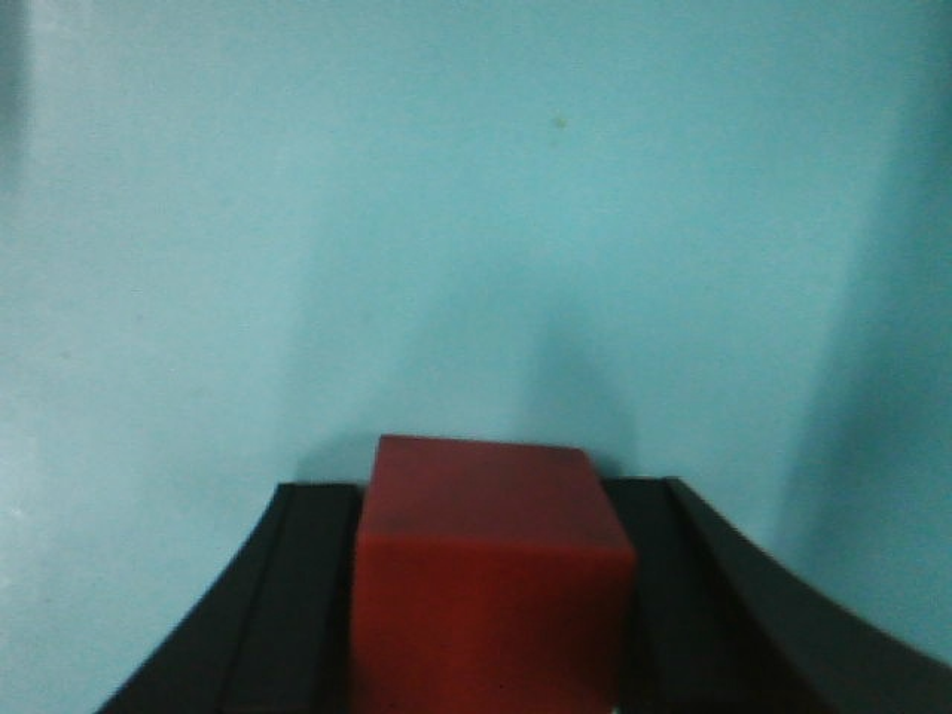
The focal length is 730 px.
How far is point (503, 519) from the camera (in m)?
0.10
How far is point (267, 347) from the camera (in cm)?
12.7
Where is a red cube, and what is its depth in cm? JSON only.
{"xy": [482, 573], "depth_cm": 9.1}
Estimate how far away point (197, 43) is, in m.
0.12
